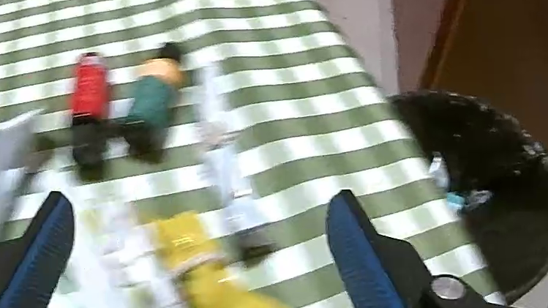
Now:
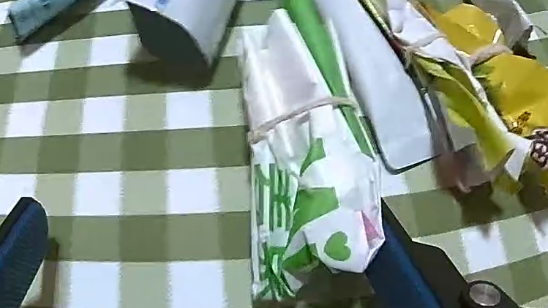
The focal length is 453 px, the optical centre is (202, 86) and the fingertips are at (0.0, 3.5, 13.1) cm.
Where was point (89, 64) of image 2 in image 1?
out of view
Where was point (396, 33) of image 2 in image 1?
[105, 256]
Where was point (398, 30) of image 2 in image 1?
[108, 252]
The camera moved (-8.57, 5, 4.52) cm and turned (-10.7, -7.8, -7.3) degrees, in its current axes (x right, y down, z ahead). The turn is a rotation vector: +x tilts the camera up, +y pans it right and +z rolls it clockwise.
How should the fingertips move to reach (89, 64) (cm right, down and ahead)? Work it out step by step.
Match in image 1: out of view, so can't triangulate
Depth ≈ 16.3 cm
Right of the camera = (x - centre x) × depth / focal length = (89 - 202) × 16.3 / 453 = -4.1 cm
Down from the camera = (y - centre y) × depth / focal length = (64 - 86) × 16.3 / 453 = -0.8 cm
Offset = (right, down, depth) - fingertips = (-4.1, -0.8, 16.3) - (0.0, 3.5, 13.1) = (-4.1, -4.3, 3.2) cm
Is that point where the fingertips would close? no
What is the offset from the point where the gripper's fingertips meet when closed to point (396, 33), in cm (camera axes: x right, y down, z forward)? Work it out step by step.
Match in image 1: (105, 256)
Lens distortion: too large to triangulate
Depth ≈ 14.5 cm
Right of the camera ≈ 6.7 cm
Down from the camera ≈ -1.8 cm
Offset = (right, down, depth) - fingertips = (6.7, -1.8, 14.5) - (0.0, 3.5, 13.1) = (6.7, -5.3, 1.4) cm
Is that point where the fingertips would close? no
